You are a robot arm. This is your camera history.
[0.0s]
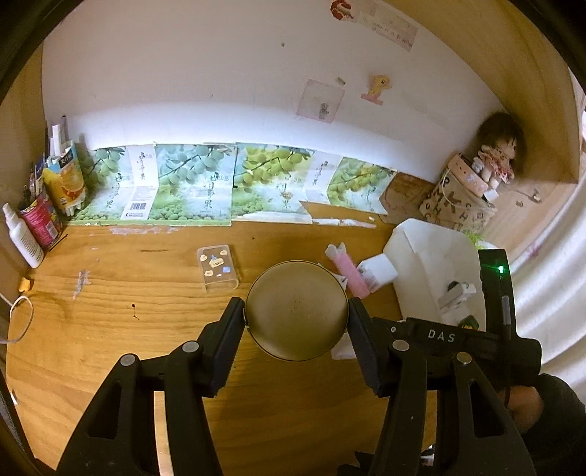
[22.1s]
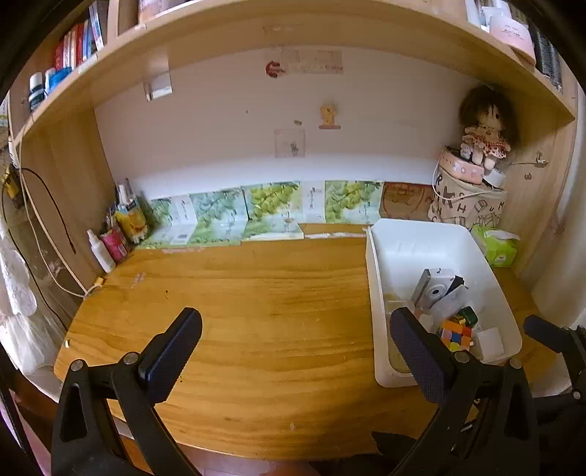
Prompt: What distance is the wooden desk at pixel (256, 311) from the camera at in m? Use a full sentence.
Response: The depth of the wooden desk at pixel (256, 311) is 0.384 meters.

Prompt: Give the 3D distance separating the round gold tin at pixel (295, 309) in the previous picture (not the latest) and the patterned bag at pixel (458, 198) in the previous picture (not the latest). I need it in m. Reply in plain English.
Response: Straight-line distance, the round gold tin at pixel (295, 309) in the previous picture (not the latest) to the patterned bag at pixel (458, 198) in the previous picture (not the latest): 0.560 meters.

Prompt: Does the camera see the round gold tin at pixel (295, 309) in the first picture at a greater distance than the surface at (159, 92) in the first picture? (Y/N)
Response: N

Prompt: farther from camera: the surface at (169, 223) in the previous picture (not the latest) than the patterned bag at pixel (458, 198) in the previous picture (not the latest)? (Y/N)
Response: N

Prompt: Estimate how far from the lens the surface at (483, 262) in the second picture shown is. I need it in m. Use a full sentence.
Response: The camera depth at the surface at (483, 262) in the second picture shown is 0.317 meters.

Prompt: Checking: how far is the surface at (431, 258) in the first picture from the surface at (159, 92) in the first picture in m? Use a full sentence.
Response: The distance separating the surface at (431, 258) in the first picture and the surface at (159, 92) in the first picture is roughly 0.646 meters.

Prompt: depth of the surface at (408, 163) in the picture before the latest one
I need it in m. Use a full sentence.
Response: From the lens, the surface at (408, 163) in the picture before the latest one is about 0.465 meters away.

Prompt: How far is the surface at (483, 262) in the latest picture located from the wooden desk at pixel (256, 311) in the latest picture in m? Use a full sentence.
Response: Measured in 3D, the distance from the surface at (483, 262) in the latest picture to the wooden desk at pixel (256, 311) in the latest picture is 0.444 meters.

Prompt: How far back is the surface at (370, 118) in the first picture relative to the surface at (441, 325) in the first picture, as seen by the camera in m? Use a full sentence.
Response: Behind the surface at (441, 325) in the first picture, at a greater camera distance, sits the surface at (370, 118) in the first picture, by 0.239 meters.

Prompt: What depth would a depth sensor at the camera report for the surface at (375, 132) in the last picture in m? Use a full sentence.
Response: Seen from the camera, the surface at (375, 132) in the last picture lies at a depth of 0.457 meters.

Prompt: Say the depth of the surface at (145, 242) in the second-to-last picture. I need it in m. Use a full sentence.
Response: From the lens, the surface at (145, 242) in the second-to-last picture is about 0.303 meters away.

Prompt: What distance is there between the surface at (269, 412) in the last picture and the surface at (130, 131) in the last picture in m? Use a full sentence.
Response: The surface at (269, 412) in the last picture and the surface at (130, 131) in the last picture are 0.697 meters apart.

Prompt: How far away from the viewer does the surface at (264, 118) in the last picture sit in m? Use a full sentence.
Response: The z-distance from the camera to the surface at (264, 118) in the last picture is 0.444 meters.

